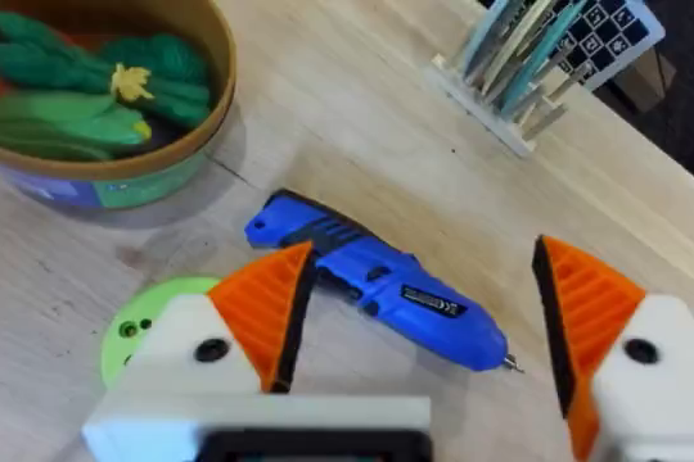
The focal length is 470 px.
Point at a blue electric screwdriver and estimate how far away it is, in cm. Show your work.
Location: (378, 275)
Edge pixels: (374, 316), (410, 254)
Span in the image = √((410 − 374)² + (316 − 254)²) = 72 px
Real span ≈ 5.0 cm
Depth = focal length × real span ÷ span in the image = 470 × 5.0 ÷ 72 = 32.6 cm
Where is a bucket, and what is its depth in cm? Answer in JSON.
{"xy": [121, 184], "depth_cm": 24.1}
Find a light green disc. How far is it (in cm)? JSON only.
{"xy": [139, 313], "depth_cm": 27.2}
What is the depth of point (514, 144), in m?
0.447
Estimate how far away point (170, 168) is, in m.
0.252
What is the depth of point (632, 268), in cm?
47.3
